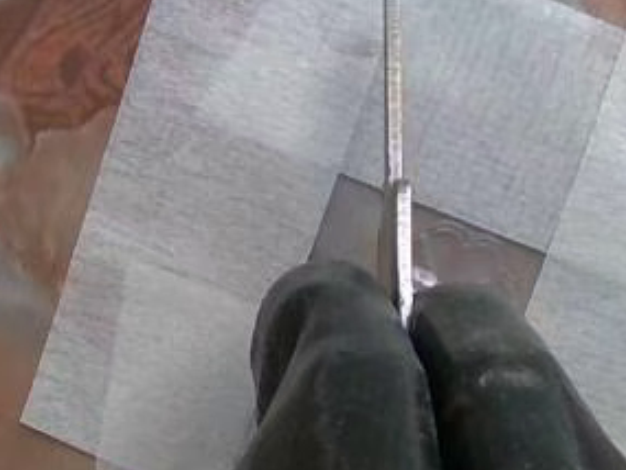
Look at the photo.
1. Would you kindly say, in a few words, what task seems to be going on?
Gripping a thin metallic object
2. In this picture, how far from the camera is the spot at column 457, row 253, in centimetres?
13.5 cm.
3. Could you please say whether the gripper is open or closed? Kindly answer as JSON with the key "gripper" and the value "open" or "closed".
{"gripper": "closed"}
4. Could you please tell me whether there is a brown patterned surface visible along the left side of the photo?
Yes, there is.
